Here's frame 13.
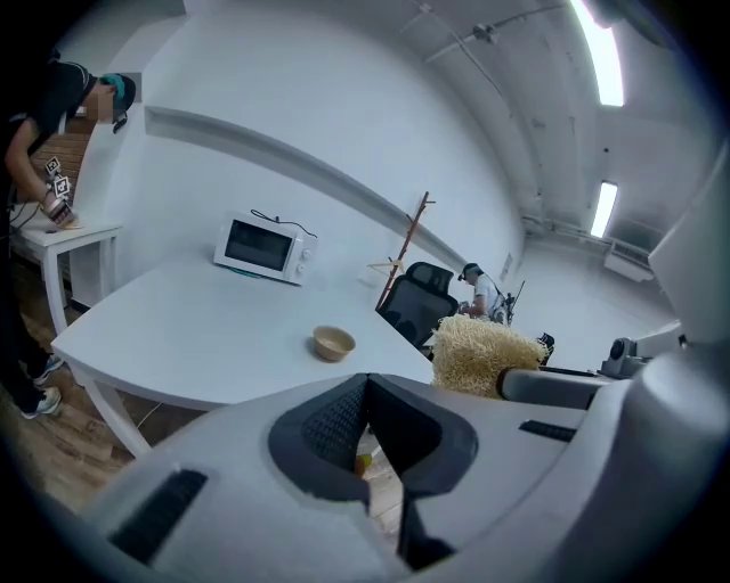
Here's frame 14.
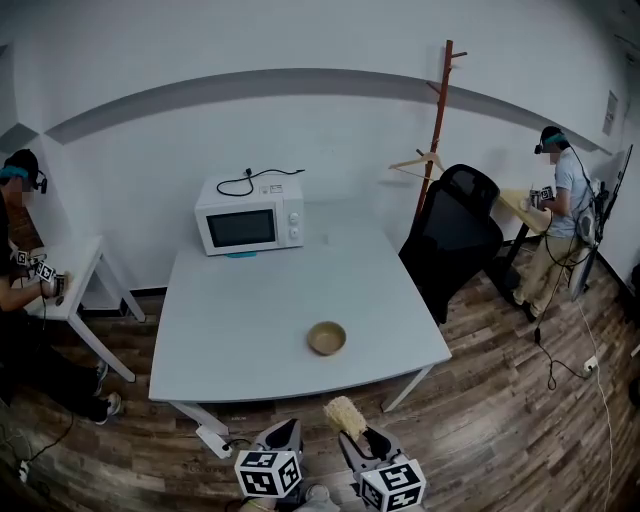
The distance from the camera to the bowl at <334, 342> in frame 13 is 47 cm.
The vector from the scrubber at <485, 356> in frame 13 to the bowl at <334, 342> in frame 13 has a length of 42 cm.
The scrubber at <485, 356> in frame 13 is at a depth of 10 cm.
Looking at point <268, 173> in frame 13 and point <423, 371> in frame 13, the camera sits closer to point <423, 371> in frame 13.
